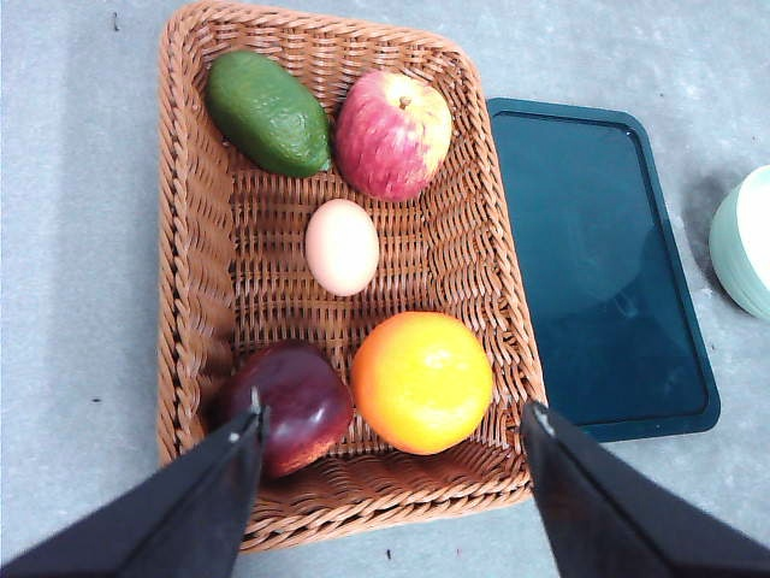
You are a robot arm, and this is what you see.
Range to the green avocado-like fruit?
around 311 mm
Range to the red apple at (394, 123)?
around 311 mm
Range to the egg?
around 315 mm
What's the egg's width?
around 43 mm
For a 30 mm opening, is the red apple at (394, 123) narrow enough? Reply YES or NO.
NO
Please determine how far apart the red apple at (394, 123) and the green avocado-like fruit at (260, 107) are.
around 76 mm
